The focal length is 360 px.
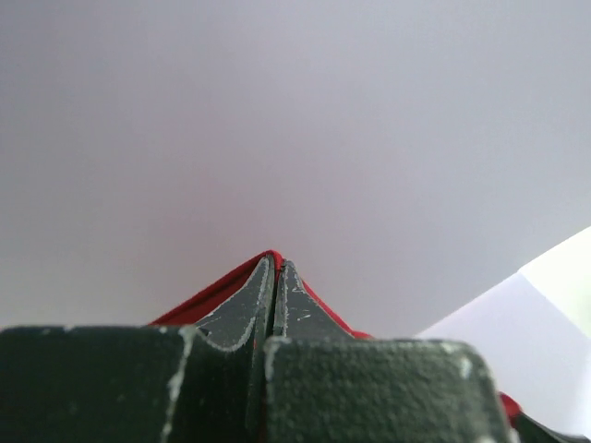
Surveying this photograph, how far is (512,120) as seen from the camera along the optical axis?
64.9cm

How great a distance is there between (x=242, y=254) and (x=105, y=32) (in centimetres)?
41.2

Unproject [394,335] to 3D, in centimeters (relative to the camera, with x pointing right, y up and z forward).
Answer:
(27.6, -30.7, 99.0)

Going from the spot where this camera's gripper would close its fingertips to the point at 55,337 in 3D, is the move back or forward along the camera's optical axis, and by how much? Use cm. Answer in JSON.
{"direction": "back", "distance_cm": 11.5}

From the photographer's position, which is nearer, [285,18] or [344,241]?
[285,18]

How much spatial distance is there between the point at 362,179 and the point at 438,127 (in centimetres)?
15.6

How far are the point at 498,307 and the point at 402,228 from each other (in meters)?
0.416

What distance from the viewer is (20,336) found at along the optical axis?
0.111ft

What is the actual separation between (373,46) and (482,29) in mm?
169

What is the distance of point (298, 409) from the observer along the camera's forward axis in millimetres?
30

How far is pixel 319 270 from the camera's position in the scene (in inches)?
30.63

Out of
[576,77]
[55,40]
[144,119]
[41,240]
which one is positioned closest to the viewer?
[55,40]

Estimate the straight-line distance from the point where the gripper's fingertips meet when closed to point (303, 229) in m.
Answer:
0.551

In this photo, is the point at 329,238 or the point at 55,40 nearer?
the point at 55,40

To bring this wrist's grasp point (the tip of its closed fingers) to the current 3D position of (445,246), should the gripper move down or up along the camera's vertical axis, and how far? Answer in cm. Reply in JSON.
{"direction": "down", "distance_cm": 3.5}

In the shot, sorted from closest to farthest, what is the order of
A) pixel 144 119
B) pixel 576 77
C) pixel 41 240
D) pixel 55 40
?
pixel 55 40 → pixel 144 119 → pixel 41 240 → pixel 576 77

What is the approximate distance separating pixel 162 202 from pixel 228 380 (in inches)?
22.77

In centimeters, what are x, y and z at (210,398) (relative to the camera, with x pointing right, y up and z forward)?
(-1.1, -2.3, 4.8)

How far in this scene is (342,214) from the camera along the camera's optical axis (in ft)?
2.294

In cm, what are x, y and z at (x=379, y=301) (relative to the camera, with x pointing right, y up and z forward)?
(21.1, -19.0, 88.7)

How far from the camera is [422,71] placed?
0.553 m

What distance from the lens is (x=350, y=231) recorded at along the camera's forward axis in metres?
0.729

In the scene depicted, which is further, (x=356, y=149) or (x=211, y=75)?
(x=356, y=149)

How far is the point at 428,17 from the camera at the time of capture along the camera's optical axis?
1.653ft

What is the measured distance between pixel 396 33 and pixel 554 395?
856 millimetres

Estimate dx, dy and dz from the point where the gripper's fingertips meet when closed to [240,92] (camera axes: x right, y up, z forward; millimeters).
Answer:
(-71, 207, 370)

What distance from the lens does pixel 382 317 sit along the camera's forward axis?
928 mm
